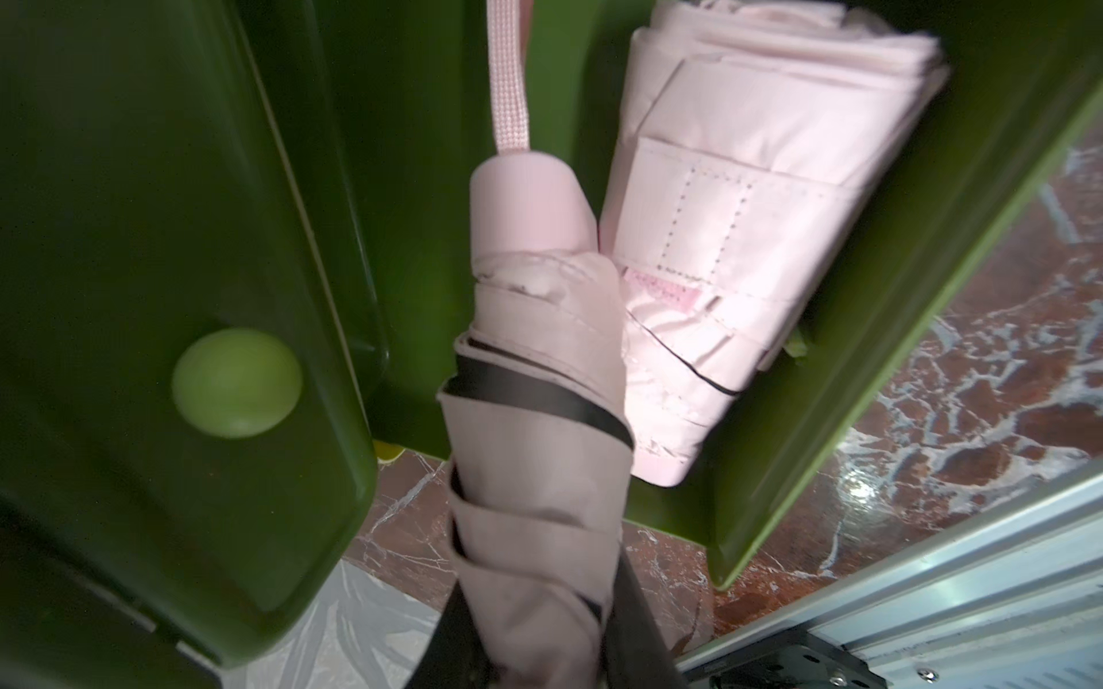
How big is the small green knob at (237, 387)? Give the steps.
Actual size ≈ 2.3 cm
Opposite edges: (237, 328), (237, 438)
Size in the image = 438 - 328 = 110 px
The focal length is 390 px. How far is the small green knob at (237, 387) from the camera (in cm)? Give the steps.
Distance from the camera = focal length · actual size / size in the image = 390 · 2.3 / 110 = 8.2 cm
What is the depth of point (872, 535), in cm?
20.3
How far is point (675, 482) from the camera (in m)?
0.173
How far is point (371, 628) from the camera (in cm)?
53.0
